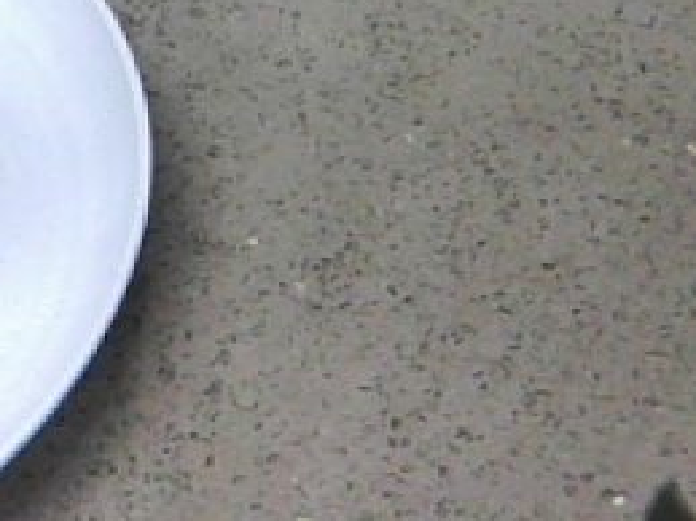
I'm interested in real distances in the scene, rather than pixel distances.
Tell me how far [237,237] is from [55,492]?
7.9 centimetres

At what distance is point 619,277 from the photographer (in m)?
0.33

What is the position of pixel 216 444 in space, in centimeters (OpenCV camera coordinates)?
(-2.9, 4.0, 28.8)

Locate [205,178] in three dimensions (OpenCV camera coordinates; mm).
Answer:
(-36, -21, 329)

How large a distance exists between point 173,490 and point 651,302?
0.12m

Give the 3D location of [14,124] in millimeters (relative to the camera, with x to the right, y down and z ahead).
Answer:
(-82, -33, 320)

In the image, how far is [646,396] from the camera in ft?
1.02

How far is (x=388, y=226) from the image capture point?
0.33m

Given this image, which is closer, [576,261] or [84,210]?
[84,210]

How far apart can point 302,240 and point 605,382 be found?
0.255 feet

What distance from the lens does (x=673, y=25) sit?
379 mm

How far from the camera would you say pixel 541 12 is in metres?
0.38

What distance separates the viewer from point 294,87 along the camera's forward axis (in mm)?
349

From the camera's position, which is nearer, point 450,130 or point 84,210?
point 84,210

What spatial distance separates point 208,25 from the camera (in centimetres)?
35.8

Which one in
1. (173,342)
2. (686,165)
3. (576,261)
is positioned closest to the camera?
(173,342)

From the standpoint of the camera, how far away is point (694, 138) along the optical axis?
35.7 centimetres

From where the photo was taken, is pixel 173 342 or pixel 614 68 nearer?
pixel 173 342

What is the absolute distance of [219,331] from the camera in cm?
30.4

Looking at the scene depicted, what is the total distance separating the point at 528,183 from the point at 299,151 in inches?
2.28

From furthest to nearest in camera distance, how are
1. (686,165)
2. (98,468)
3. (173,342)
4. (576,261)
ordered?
(686,165), (576,261), (173,342), (98,468)

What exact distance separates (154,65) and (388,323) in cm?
9.7

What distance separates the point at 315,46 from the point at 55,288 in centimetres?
10.9
